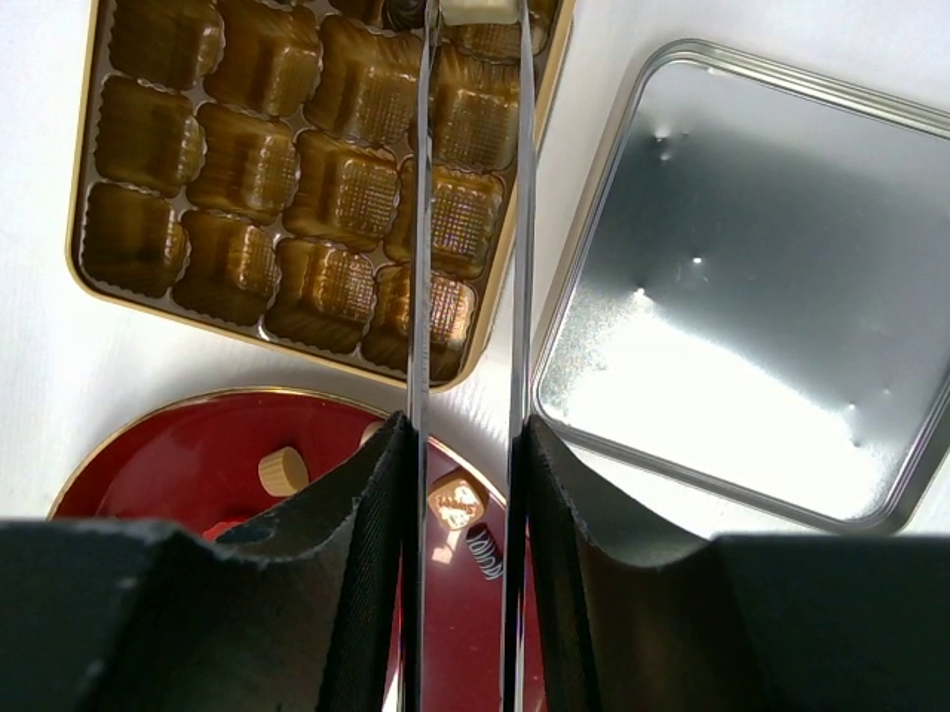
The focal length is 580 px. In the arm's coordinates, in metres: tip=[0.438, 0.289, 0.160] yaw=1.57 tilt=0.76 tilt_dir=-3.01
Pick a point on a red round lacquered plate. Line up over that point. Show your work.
Red round lacquered plate: pixel (183, 466)
Where the gripper would land: (508, 357)
Offset right in the image ≈ -0.176 m
Offset up in the image ≈ -0.063 m
Image right, in the arm's axes = (cos(yaw), sin(yaw)) = (cos(1.57), sin(1.57)) = (0.001, 1.000)
Image up, in the arm's axes = (-sin(yaw), cos(yaw)) = (-1.000, 0.001)
Move = offset right × image right + offset up × image up = -0.176 × (0.001, 1.000) + (-0.063) × (-1.000, 0.001) = (0.063, -0.176) m
Goal = tip + move = (0.438, 0.289) + (0.063, -0.176) = (0.501, 0.113) m
Distance to move = √(0.063² + (-0.176)²) = 0.187 m
Lined up before moving (within 0.02 m)? 0.187 ≥ 0.02, so no
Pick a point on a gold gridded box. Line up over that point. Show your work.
Gold gridded box: pixel (245, 192)
Where the gripper would land: (508, 357)
Offset right in the image ≈ -0.119 m
Offset up in the image ≈ 0.077 m
Image right, in the arm's axes = (cos(yaw), sin(yaw)) = (cos(1.57), sin(1.57)) = (0.001, 1.000)
Image up, in the arm's axes = (-sin(yaw), cos(yaw)) = (-1.000, 0.001)
Move = offset right × image right + offset up × image up = -0.119 × (0.001, 1.000) + 0.077 × (-1.000, 0.001) = (-0.077, -0.119) m
Goal = tip + move = (0.438, 0.289) + (-0.077, -0.119) = (0.361, 0.170) m
Distance to move = √((-0.077)² + (-0.119)²) = 0.142 m
Lined up before moving (within 0.02 m)? 0.142 ≥ 0.02, so no
